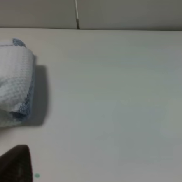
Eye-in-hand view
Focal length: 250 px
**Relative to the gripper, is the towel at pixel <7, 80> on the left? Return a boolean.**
True

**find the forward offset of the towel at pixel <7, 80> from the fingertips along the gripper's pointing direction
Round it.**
31 cm more.

